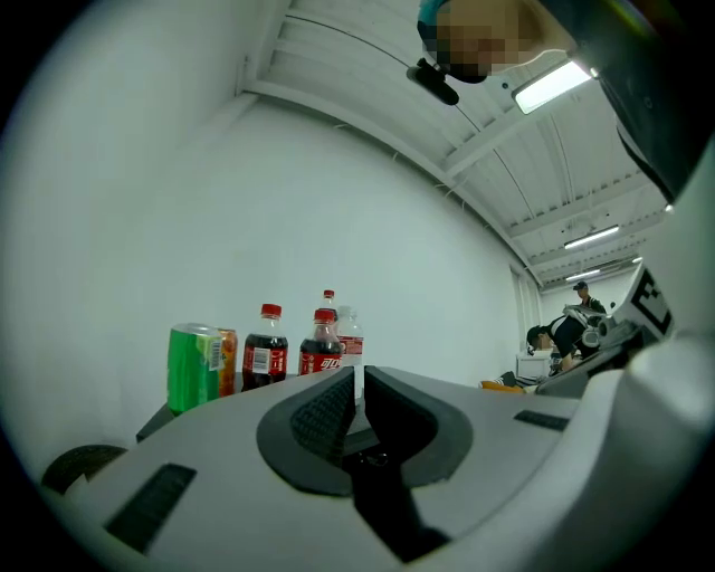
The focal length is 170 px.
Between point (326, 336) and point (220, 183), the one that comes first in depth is point (326, 336).
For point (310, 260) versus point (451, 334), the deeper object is point (451, 334).
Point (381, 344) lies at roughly 89 centimeters from the camera.
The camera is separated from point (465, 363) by 122 centimeters.
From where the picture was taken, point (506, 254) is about 250 centimeters away.
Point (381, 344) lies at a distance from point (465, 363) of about 91 centimeters.
